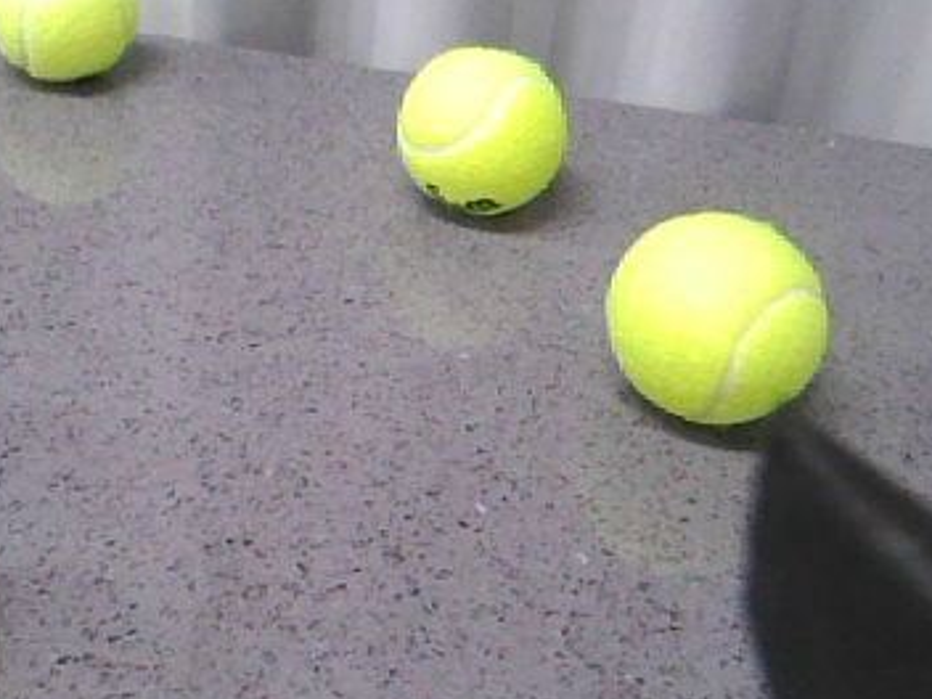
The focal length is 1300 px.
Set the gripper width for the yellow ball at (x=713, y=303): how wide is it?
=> 6 cm
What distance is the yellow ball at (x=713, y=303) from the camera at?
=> 39 cm
